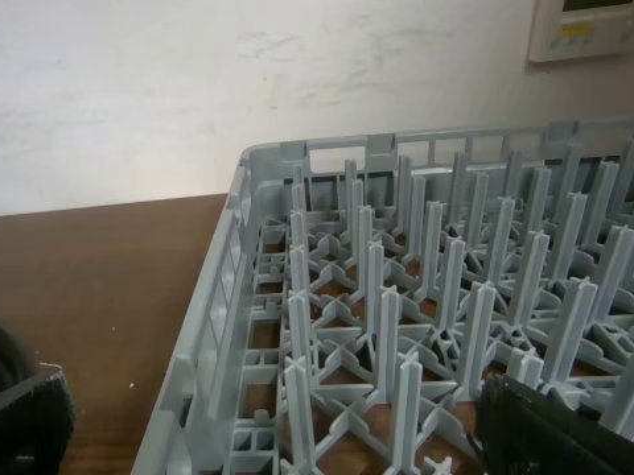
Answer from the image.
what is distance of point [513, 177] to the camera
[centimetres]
around 45.0 cm
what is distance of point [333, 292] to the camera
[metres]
around 0.388 m
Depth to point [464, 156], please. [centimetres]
around 44.2 cm
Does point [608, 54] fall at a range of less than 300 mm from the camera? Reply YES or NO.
NO
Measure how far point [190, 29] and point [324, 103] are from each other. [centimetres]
around 19.1 cm
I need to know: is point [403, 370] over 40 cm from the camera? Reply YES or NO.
NO
